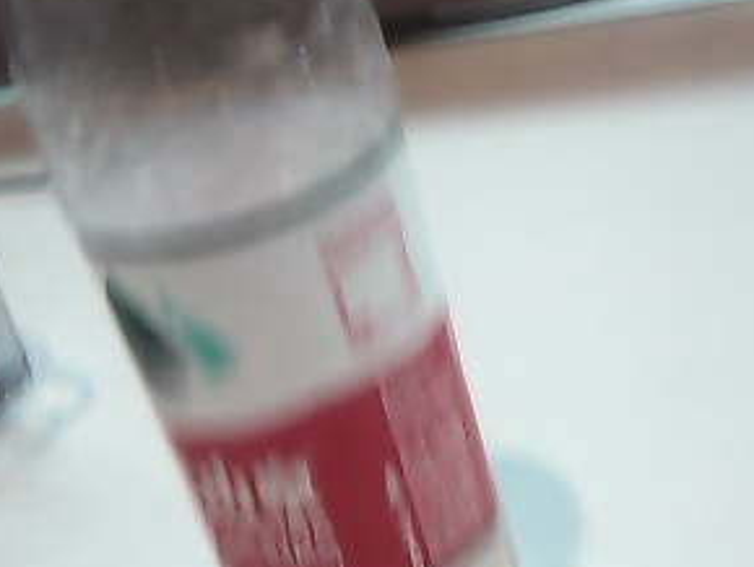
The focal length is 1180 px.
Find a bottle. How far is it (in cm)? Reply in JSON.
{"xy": [198, 53], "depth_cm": 18.4}
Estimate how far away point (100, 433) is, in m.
0.400
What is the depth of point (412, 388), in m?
0.221
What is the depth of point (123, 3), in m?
0.181
